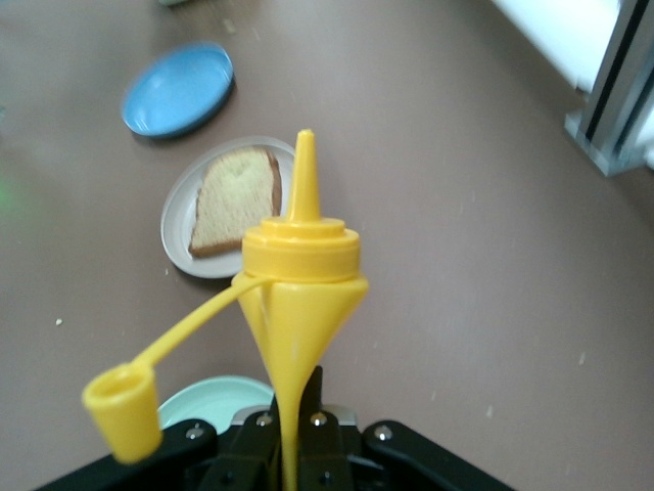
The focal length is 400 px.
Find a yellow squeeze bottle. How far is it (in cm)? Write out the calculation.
Pixel: (305, 253)
Endpoints: (249, 322), (364, 294)
Size in the image = sqrt((364 - 249)^2 + (322 - 294)^2) = 118 px
Actual size ≈ 3.6 cm
Depth = focal length * actual size / size in the image = 400 * 3.6 / 118 = 12.2 cm
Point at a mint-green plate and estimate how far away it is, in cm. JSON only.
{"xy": [212, 399], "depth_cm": 37.9}
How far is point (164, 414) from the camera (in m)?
0.377
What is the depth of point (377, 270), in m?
0.416
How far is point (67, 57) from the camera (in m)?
0.883
